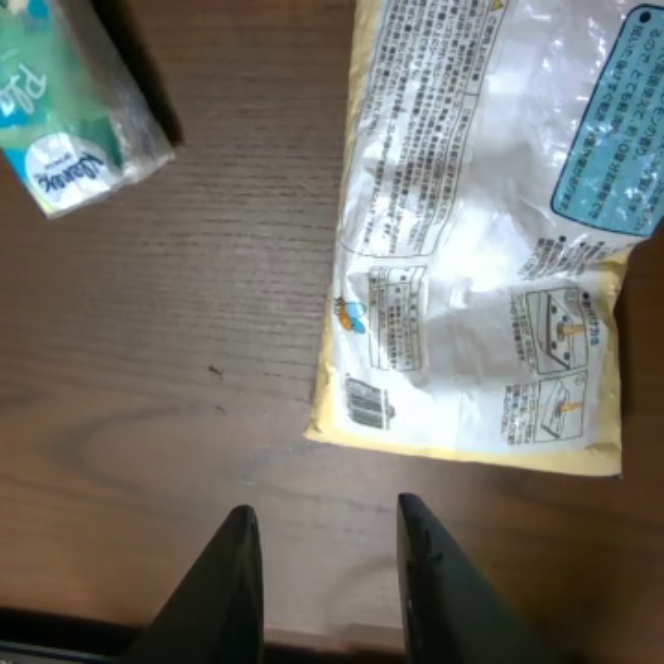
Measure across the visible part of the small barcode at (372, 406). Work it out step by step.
Actual span ~ 1.8 cm
Endpoints: (347, 398), (391, 413)
Span in pixels = sqrt((391 - 347)**2 + (413 - 398)**2) = 46 px
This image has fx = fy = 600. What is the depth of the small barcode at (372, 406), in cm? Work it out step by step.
Depth = focal length * actual span / span in pixels = 600 * 1.8 / 46 = 23.5 cm
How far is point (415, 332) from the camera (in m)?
0.214
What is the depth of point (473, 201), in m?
0.184
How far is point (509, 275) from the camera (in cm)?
20.4
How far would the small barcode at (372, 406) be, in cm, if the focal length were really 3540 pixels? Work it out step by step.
Depth = focal length * actual span / span in pixels = 3540 * 1.8 / 46 = 138.5 cm
